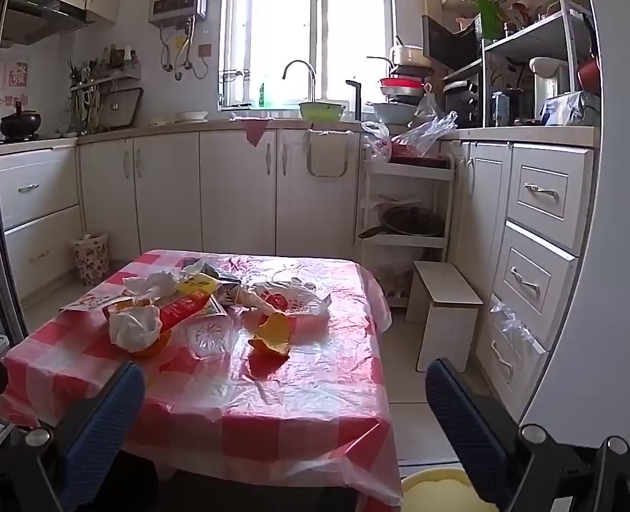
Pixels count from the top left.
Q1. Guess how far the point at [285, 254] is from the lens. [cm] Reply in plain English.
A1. In camera coordinates, the point at [285, 254] has a depth of 162.7 cm.

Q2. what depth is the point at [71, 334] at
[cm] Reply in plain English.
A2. From the viewpoint of this photo, the point at [71, 334] is 39.5 cm away.

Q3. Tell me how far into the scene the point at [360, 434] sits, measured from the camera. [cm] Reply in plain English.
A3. The distance from the camera to the point at [360, 434] is 28.7 cm.

